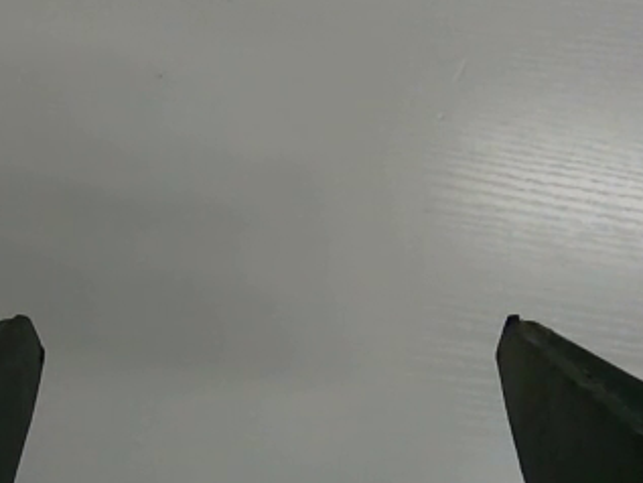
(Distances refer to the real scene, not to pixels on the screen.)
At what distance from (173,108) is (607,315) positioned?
0.661 ft

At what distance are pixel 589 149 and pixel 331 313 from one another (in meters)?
0.13

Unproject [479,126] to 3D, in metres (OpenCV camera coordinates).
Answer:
(0.065, -0.047, 0.329)

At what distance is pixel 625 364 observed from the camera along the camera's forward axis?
0.34 m

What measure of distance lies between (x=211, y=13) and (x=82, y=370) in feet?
0.53

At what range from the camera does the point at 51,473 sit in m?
0.35

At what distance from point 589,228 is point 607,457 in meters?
0.25

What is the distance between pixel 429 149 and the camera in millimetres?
330

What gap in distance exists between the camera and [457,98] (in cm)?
32.8

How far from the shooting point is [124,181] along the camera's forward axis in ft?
1.10

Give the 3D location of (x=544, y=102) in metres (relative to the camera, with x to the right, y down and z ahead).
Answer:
(0.091, -0.057, 0.328)

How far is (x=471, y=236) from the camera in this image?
1.094 feet

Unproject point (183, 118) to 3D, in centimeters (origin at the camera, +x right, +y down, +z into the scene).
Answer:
(-5.8, -5.1, 33.1)

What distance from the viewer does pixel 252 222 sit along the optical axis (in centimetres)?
33.5

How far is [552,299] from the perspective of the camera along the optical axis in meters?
0.34

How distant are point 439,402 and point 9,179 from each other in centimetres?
20.7

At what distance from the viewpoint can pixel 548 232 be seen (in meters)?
0.33

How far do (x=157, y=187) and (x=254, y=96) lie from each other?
0.06 m
